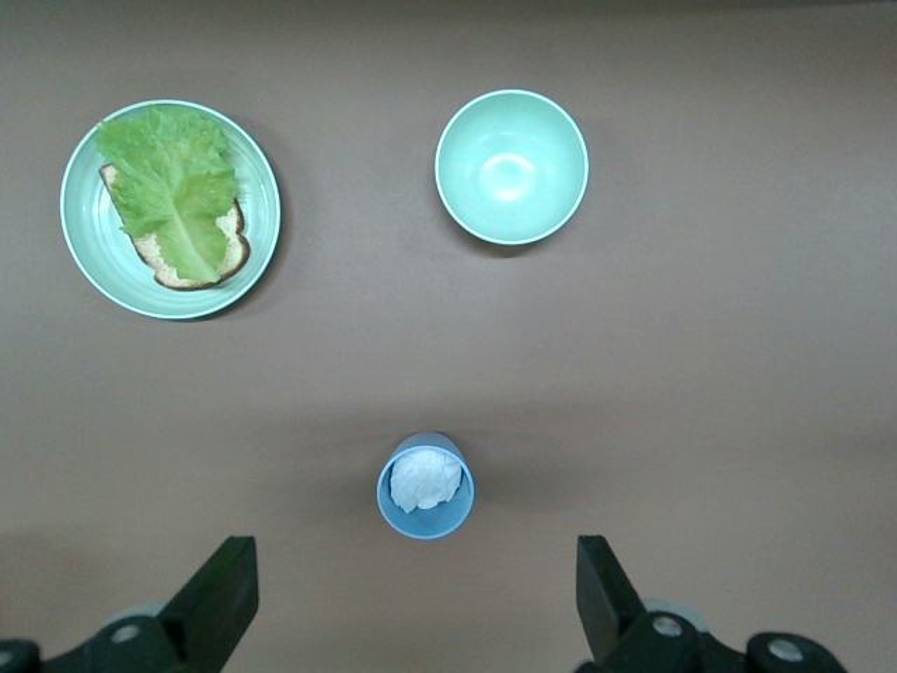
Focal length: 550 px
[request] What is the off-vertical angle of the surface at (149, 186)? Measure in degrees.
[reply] about 81°
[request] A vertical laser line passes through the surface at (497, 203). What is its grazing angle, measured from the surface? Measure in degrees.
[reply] about 82°
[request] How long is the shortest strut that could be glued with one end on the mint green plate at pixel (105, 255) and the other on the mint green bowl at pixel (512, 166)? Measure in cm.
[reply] about 14.6 cm
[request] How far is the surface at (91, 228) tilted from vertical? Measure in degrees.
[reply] about 70°
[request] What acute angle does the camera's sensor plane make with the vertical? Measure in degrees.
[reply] about 86°
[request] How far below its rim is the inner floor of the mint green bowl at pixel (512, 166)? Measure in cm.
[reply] about 3.9 cm
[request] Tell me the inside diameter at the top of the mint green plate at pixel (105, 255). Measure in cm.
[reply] about 19.0 cm
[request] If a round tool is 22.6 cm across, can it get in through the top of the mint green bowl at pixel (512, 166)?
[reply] nope
